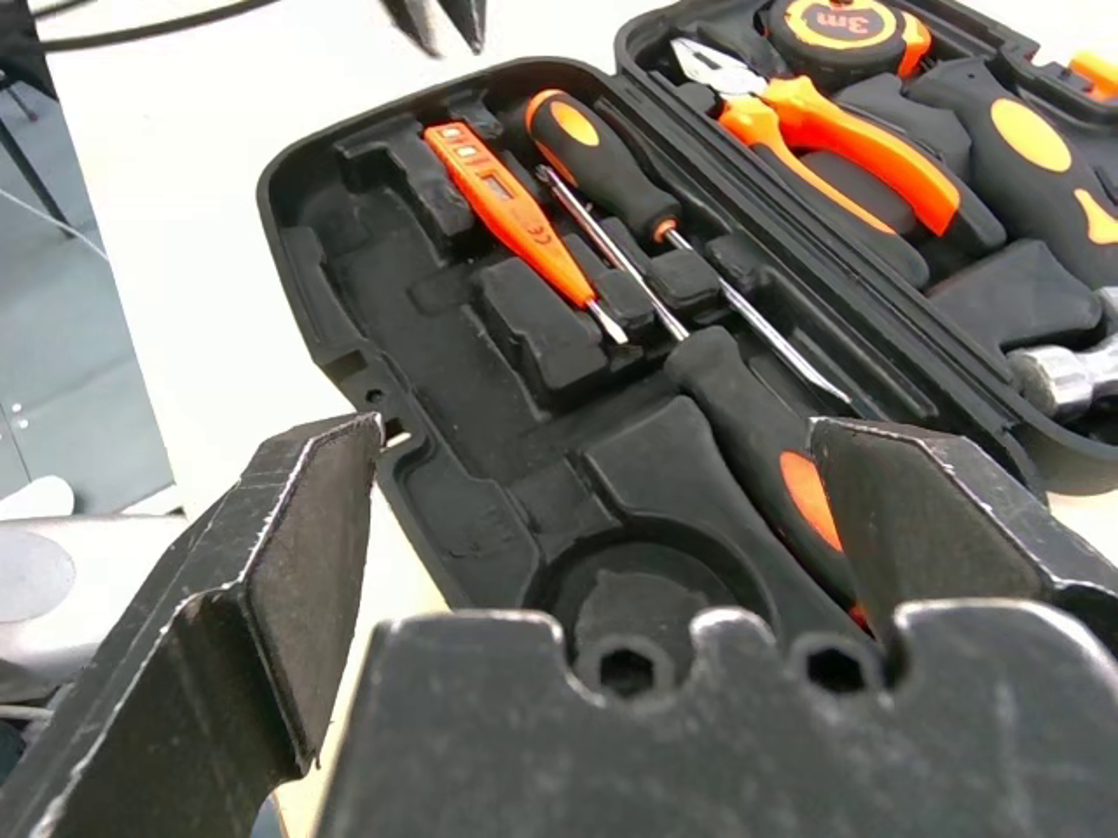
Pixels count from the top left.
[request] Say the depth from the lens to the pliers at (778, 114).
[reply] That's 10.2 inches.
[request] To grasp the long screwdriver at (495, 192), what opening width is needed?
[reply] The long screwdriver at (495, 192): about 0.6 inches.
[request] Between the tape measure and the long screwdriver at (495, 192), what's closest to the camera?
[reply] The long screwdriver is the nearer one.
